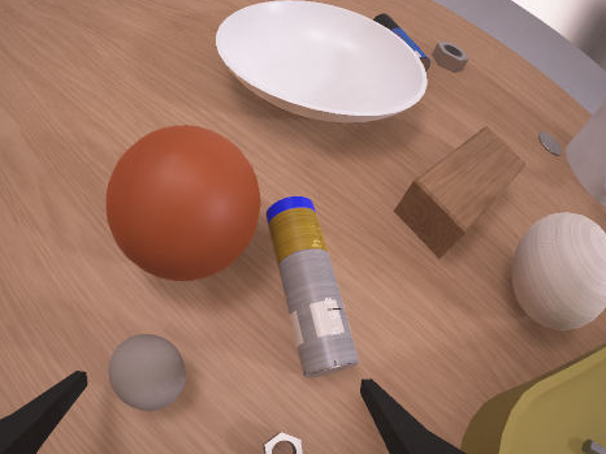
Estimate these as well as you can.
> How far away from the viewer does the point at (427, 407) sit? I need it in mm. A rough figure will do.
139 mm
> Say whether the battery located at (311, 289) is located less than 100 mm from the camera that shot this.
No
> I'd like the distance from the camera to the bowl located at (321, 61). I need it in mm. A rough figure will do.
241 mm
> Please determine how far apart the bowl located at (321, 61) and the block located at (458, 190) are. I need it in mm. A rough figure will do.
134 mm
